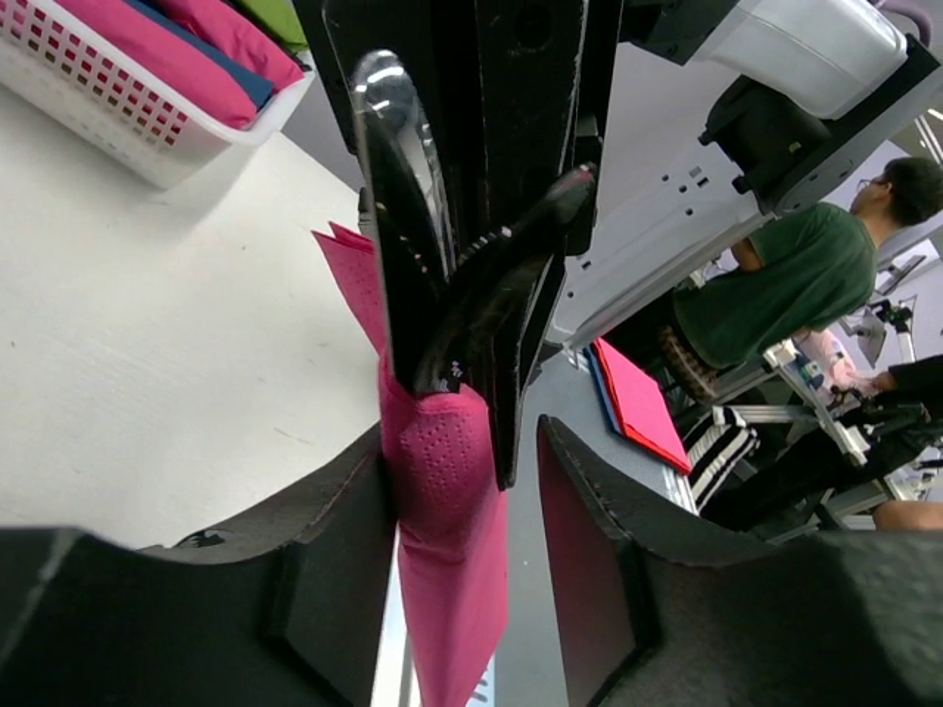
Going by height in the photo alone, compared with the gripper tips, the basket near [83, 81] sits higher.
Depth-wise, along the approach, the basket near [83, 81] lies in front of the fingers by 0.33 m.
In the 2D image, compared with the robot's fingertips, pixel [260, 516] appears lower.
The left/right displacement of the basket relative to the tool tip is 0.27 m left.
